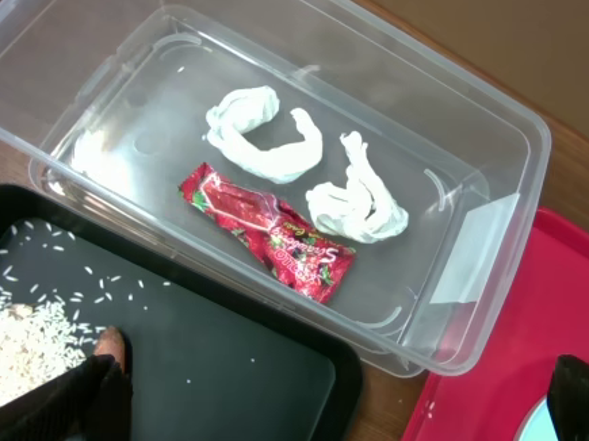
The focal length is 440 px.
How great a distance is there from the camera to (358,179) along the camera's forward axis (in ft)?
1.115

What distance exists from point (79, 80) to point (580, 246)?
433 mm

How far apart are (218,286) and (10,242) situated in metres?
0.144

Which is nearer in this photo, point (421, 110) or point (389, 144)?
point (421, 110)

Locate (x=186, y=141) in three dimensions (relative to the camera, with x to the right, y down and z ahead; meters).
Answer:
(-0.083, -0.061, 0.351)

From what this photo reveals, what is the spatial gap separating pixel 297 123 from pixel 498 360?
0.249 meters

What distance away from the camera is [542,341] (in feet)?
1.126

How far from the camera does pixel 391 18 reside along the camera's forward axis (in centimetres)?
41.2

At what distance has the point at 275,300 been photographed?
1.029 feet

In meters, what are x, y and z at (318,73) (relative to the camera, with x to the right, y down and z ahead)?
(0.021, -0.122, 0.365)

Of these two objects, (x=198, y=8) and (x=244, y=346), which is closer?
(x=244, y=346)

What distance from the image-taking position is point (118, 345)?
11.54 inches

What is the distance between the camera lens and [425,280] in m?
0.343

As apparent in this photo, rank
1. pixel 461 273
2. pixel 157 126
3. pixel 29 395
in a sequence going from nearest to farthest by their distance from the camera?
pixel 29 395, pixel 461 273, pixel 157 126

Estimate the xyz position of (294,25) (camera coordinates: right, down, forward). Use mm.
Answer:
(1, -145, 327)

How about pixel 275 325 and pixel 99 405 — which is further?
pixel 275 325

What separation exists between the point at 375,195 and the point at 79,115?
0.752 ft

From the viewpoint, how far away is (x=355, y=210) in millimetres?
331

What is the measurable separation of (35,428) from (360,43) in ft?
0.974

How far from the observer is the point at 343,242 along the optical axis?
34.4 cm

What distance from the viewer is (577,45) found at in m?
0.339

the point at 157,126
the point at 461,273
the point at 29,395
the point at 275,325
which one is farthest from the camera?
the point at 157,126

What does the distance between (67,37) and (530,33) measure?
353mm
